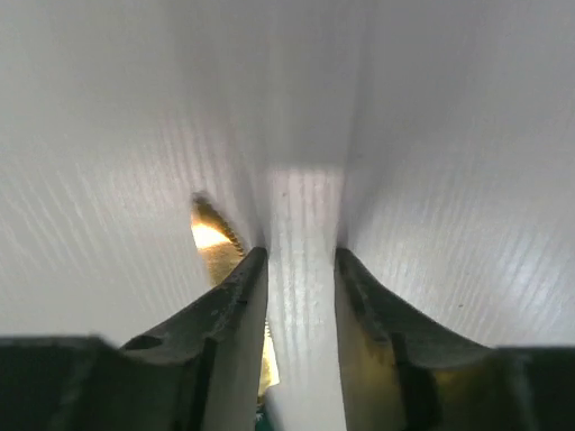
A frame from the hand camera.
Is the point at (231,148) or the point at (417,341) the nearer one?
The point at (417,341)
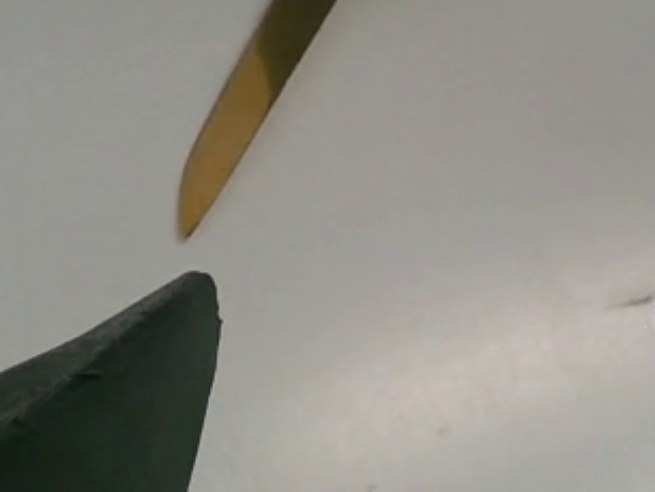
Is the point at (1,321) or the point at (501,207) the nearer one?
The point at (501,207)
